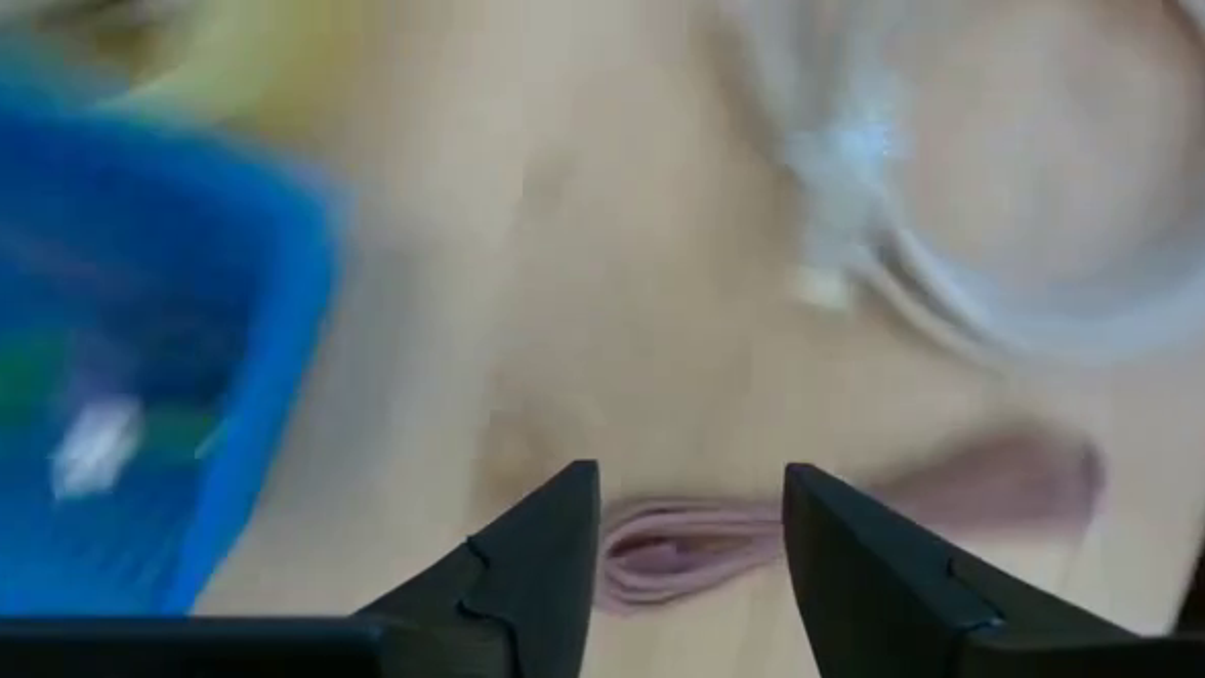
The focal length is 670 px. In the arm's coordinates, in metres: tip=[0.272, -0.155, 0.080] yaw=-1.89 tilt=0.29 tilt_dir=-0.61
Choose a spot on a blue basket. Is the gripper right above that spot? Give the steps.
Blue basket: pixel (109, 412)
Spot straight below the gripper: (637, 417)
Error right in the image: about -0.145 m
Error up in the image: about 0.004 m
Image right, in the arm's axes = (cos(yaw), sin(yaw)) = (cos(-1.89), sin(-1.89)) = (-0.314, -0.949)
Image up, in the arm's axes = (-sin(yaw), cos(yaw)) = (0.949, -0.314)
Move = error right * image right + error up * image up = -0.145 * (-0.314, -0.949) + 0.004 * (0.949, -0.314) = (0.049, 0.136) m
Target = tip + move = (0.272, -0.155) + (0.049, 0.136) = (0.321, -0.019) m
Distance to move = sqrt(0.049^2 + 0.136^2) = 0.145 m
Lined up (within 0.02 m)? 0.145 >= 0.02, so no
